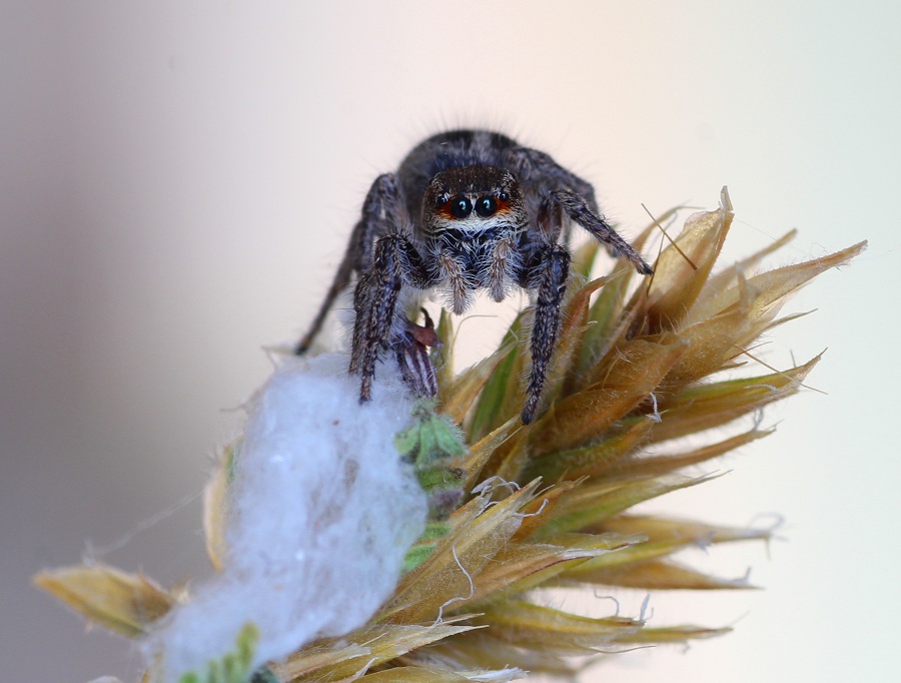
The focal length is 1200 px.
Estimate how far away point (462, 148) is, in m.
0.041
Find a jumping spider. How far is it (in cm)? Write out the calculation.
Location: (462, 247)
Edge pixels: (296, 350), (579, 178)
Span in pixels = √((579 − 296)² + (350 − 178)²) = 331 px
Actual span ≈ 1.0 cm
Depth = focal length × actual span ÷ span in pixels = 1200 × 1.0 ÷ 331 = 3.6 cm
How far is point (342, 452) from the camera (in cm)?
3.0
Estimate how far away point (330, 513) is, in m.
0.030
